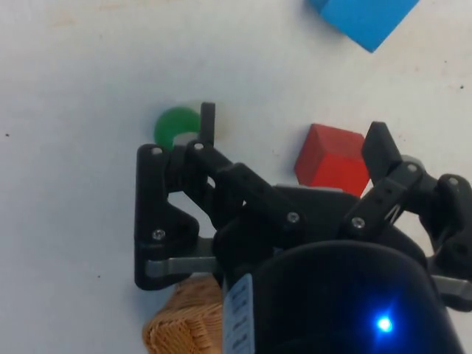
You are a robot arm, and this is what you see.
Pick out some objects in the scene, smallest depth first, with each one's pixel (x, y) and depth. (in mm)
1. green ball: [175, 122]; 352 mm
2. red cube: [329, 156]; 359 mm
3. brown wicker basket: [190, 322]; 525 mm

